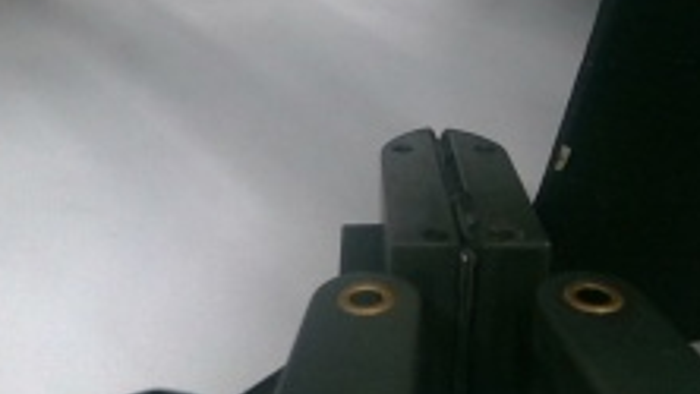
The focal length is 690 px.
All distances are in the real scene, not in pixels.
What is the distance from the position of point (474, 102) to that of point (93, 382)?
8.9cm

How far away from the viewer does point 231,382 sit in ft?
0.373

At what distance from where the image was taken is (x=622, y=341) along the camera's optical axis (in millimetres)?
62

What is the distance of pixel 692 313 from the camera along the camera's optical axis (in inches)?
3.40

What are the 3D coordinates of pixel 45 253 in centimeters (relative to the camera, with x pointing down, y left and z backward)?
(1.0, 5.6, -13.1)

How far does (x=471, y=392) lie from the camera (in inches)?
3.11

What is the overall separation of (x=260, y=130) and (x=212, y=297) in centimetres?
3.7

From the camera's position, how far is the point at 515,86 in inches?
5.69

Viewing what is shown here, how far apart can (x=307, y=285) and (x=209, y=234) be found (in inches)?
0.84

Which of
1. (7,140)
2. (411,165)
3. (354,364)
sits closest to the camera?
(354,364)

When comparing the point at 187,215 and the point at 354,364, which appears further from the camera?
the point at 187,215

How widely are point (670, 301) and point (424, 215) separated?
34 millimetres

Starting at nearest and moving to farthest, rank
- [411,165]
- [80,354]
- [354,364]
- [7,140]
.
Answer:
1. [354,364]
2. [411,165]
3. [80,354]
4. [7,140]

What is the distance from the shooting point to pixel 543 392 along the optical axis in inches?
2.75

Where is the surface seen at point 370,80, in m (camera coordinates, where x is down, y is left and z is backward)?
(-0.025, -0.005, -0.147)

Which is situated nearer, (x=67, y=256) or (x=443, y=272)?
(x=443, y=272)

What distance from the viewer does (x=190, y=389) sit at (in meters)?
0.115

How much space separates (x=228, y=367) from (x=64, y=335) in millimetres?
30

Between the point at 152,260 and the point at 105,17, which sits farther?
the point at 105,17

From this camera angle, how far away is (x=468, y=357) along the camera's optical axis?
78 mm

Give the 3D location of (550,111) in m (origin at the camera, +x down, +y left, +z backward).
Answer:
(-0.018, -0.042, -0.141)

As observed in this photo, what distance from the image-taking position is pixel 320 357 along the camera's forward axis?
2.44 inches
